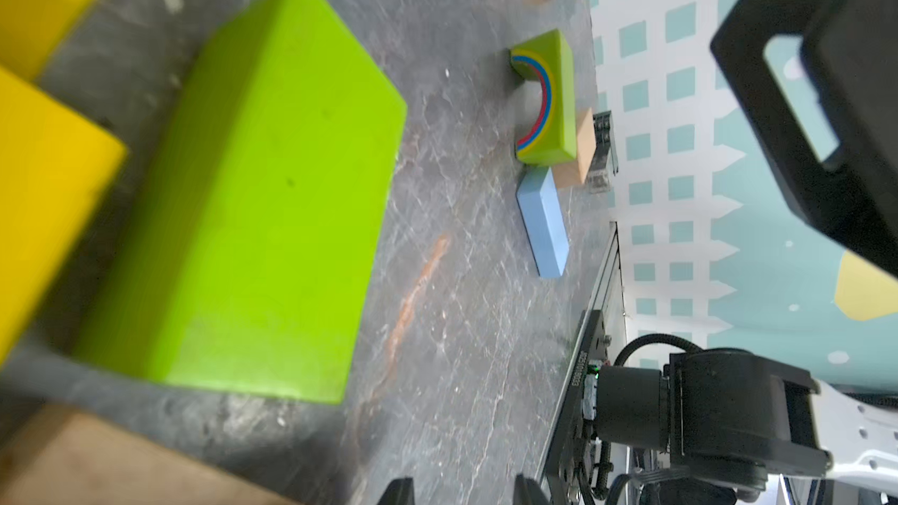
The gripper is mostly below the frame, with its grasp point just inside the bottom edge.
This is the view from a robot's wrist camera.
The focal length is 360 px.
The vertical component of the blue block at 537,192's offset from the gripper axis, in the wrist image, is 0.05 m up.
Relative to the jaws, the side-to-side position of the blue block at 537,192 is 0.04 m to the right.
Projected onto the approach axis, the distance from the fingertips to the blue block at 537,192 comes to 0.14 m.
